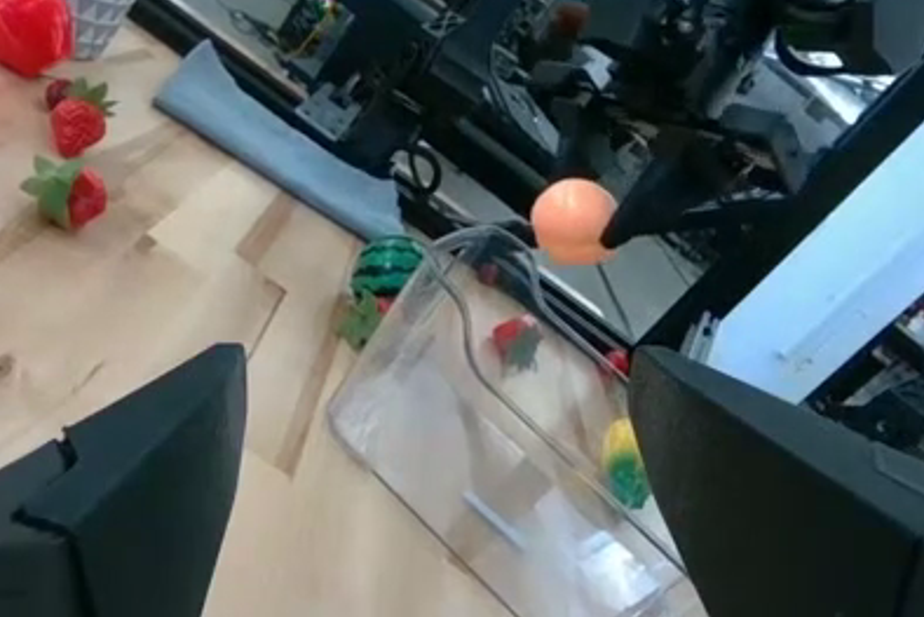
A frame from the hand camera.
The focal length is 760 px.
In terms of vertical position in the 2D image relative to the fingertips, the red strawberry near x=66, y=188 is further up.
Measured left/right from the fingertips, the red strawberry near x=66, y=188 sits 143 mm to the left.
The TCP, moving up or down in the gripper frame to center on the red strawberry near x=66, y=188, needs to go 34 mm down.
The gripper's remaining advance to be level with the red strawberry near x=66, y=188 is 220 mm.
